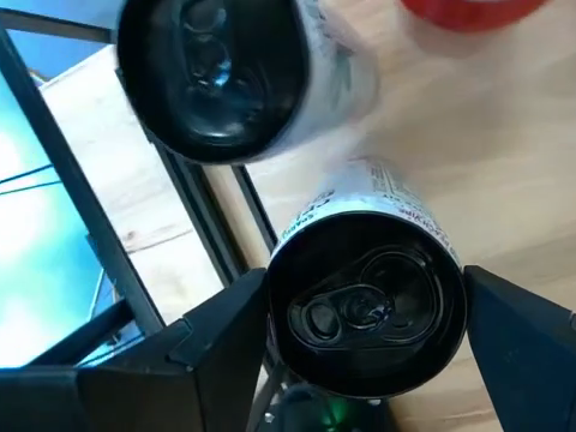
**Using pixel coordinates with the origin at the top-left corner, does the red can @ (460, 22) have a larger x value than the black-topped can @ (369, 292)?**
yes

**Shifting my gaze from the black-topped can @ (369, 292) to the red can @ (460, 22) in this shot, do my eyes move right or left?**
right

